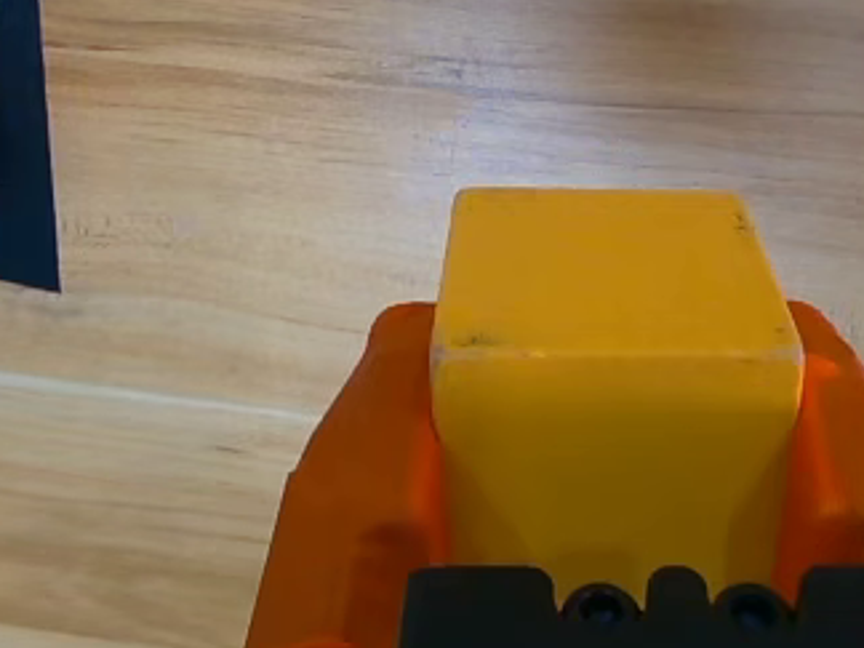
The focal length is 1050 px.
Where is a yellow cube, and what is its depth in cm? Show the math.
Pixel: (614, 326)
Endpoints: (433, 393), (798, 393)
Size in pixels = 798 - 433 = 365 px
Actual size ≈ 4.0 cm
Distance = focal length · actual size / size in pixels = 1050 · 4.0 / 365 = 11.5 cm
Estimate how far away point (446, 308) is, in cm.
11.8
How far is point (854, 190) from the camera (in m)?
0.255
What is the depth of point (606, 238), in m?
0.131
